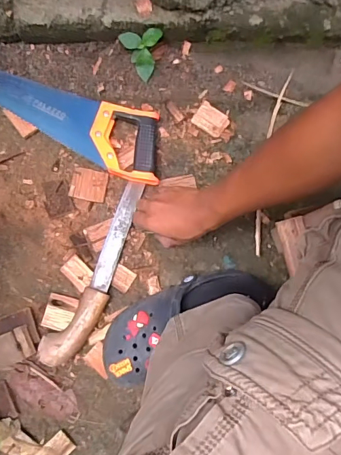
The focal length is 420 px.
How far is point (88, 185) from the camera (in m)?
0.69
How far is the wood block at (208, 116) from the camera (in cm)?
71.9
